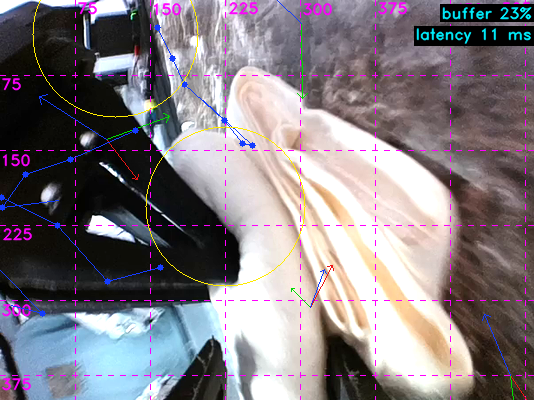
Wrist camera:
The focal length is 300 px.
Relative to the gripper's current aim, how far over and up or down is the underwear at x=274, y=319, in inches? left: 0.0, up: 1.0
